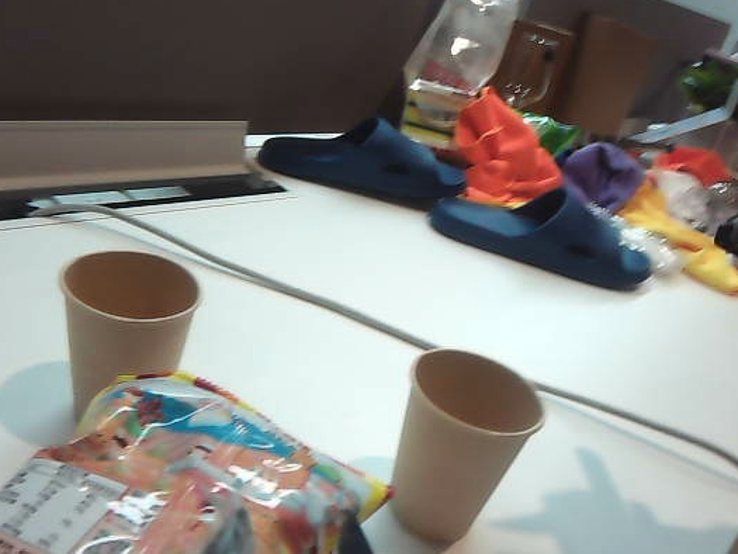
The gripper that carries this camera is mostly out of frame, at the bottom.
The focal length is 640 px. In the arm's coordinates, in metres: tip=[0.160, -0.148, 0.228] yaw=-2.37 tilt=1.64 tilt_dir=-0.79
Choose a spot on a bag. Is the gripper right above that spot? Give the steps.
Bag: at (131, 499)
Where the gripper would land: below the picture
Error right in the picture ≈ -0.049 m
Error up in the picture ≈ 0.093 m
Picture right, in the arm's axes = (cos(yaw), sin(yaw)) = (cos(-2.37), sin(-2.37)) = (-0.717, -0.697)
Picture up, in the arm's axes = (-sin(yaw), cos(yaw)) = (0.697, -0.717)
Move = error right × picture right + error up × picture up = -0.049 × (-0.717, -0.697) + 0.093 × (0.697, -0.717) = (0.100, -0.033) m
New position = tip + move = (0.160, -0.148) + (0.100, -0.033) = (0.260, -0.181) m
Length of the move = √(0.100² + (-0.033)²) = 0.105 m
Lined up (within 0.02 m)? 0.105 ≥ 0.02, so no
